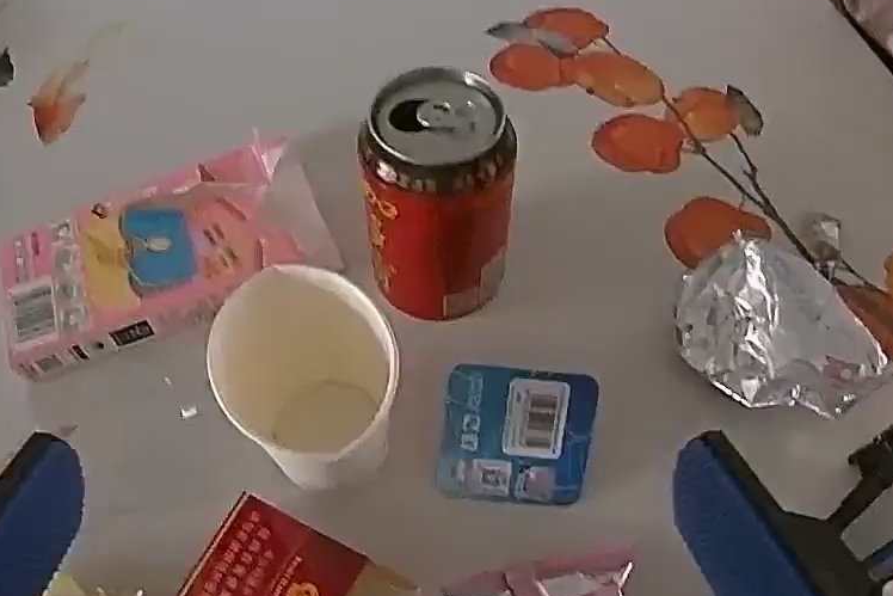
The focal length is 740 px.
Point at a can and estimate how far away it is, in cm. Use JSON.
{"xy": [438, 136], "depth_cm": 27.8}
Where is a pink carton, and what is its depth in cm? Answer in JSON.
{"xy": [140, 265], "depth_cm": 35.9}
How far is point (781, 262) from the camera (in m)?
0.347
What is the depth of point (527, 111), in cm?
45.0
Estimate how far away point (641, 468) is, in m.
0.318
